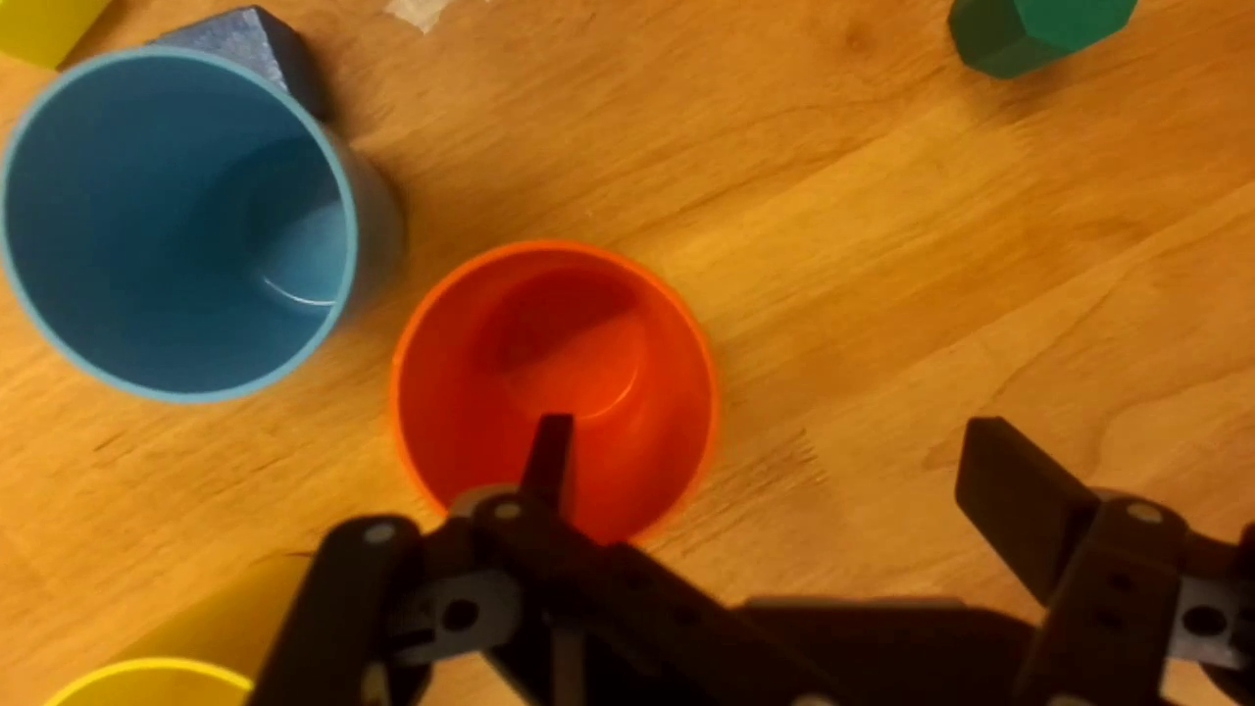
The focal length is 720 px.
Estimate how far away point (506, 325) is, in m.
0.244
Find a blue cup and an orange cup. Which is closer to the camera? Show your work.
Blue cup: pixel (176, 226), depth ≈ 21.0 cm
Orange cup: pixel (565, 364), depth ≈ 24.9 cm
Comparison: 21.0 < 24.9
Closer to the camera: blue cup
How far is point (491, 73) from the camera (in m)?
0.235
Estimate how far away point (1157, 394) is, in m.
0.263
